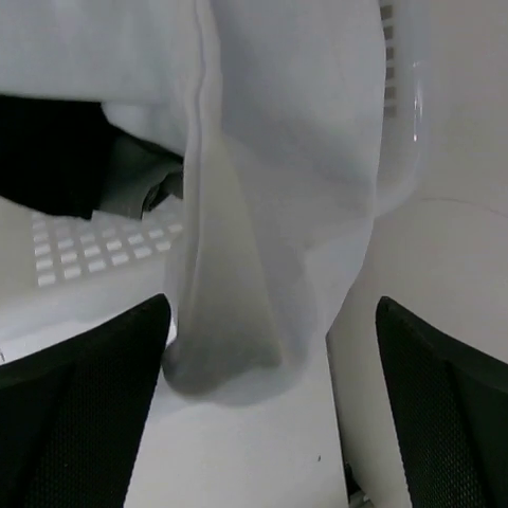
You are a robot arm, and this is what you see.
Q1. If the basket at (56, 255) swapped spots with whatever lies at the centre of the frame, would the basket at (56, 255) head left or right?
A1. right

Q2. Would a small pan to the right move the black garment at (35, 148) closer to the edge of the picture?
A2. yes

